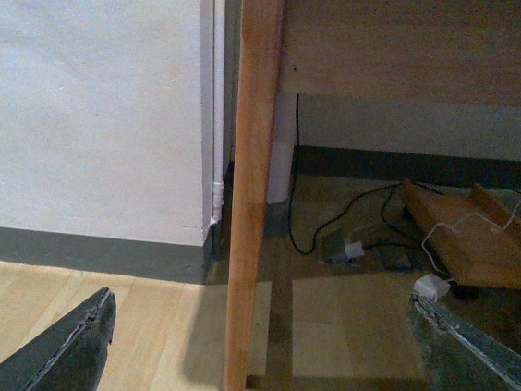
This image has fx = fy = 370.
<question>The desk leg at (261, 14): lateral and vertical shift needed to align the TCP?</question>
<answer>22 mm to the right / 70 mm up</answer>
